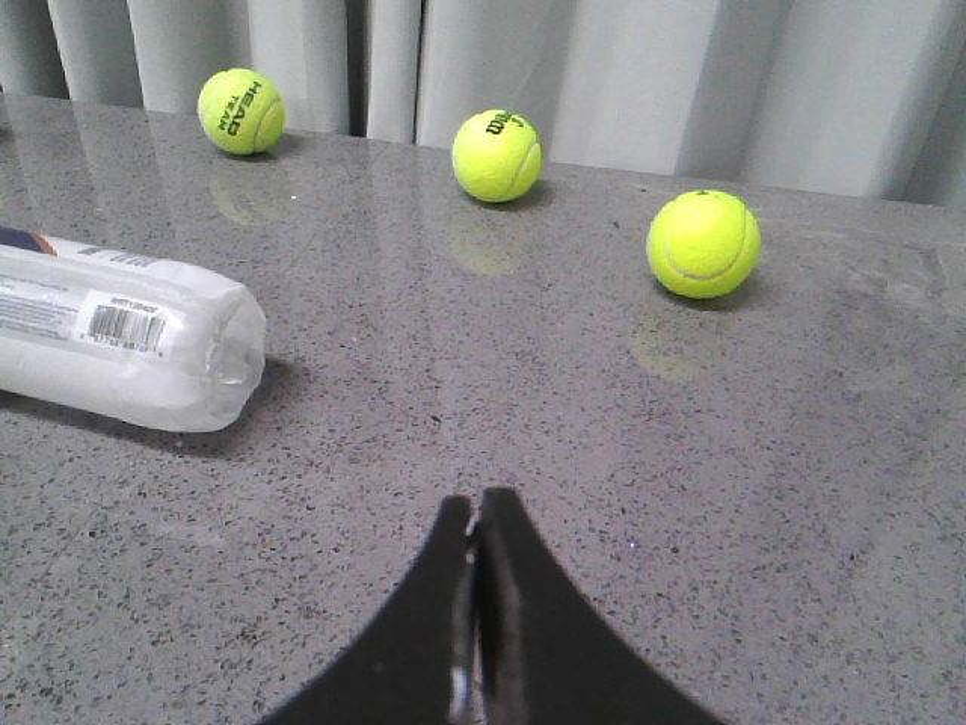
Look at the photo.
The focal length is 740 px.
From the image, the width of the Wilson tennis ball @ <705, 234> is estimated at 6.6 cm.
